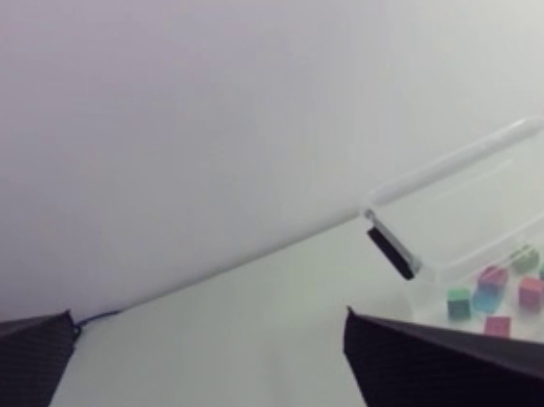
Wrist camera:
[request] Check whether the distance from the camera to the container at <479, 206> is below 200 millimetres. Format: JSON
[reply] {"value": false}
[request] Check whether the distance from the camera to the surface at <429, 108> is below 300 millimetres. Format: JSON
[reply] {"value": false}
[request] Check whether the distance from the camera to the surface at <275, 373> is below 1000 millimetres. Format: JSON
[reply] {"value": true}
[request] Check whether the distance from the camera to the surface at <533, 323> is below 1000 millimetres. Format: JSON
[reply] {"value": true}
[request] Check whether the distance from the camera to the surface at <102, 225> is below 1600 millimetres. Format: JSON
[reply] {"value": true}
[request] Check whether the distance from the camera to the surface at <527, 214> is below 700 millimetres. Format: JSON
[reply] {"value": true}
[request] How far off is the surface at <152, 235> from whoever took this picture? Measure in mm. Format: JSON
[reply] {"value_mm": 767}
